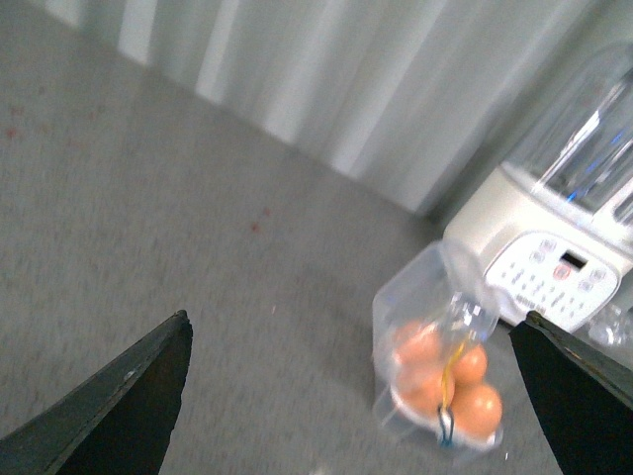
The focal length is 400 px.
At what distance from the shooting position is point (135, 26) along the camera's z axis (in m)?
0.71

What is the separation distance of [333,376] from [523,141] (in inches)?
18.58

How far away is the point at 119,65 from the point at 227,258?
20.69 inches

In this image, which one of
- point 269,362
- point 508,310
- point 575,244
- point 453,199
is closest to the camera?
point 269,362

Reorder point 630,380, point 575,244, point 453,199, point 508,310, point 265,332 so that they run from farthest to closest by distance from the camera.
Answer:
1. point 453,199
2. point 508,310
3. point 575,244
4. point 265,332
5. point 630,380

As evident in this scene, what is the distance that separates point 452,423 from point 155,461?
0.24 meters

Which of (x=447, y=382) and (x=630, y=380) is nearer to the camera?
(x=630, y=380)

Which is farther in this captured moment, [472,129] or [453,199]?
[453,199]

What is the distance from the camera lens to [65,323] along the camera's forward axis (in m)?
0.25

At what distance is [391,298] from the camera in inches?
12.01

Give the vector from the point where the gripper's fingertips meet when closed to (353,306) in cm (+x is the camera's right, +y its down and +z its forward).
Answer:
(3.0, 4.4, 31.1)

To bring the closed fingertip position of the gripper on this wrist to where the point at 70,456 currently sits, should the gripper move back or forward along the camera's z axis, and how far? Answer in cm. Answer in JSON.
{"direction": "back", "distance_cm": 4.4}

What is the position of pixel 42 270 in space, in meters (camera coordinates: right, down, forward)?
(-0.190, 0.019, 0.271)

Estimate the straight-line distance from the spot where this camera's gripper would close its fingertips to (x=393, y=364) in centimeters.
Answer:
19.0

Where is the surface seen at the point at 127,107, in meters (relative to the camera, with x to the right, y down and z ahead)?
(-0.270, -0.195, 0.561)

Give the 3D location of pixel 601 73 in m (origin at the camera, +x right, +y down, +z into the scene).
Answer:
(0.363, -0.216, 0.497)

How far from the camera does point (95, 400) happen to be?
0.225 feet

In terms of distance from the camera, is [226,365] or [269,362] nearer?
[226,365]

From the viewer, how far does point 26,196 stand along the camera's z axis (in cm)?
32.2

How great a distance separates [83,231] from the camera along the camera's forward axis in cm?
31.9

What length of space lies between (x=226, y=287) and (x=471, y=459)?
0.783 ft

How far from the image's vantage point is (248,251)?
406 mm

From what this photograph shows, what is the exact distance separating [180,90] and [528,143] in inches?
23.82

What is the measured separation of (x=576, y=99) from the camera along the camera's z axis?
51.4 centimetres

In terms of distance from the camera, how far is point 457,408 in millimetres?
291

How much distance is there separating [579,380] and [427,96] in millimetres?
674

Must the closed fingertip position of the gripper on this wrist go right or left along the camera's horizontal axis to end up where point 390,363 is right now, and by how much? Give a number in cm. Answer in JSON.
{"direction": "right", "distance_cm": 4.3}
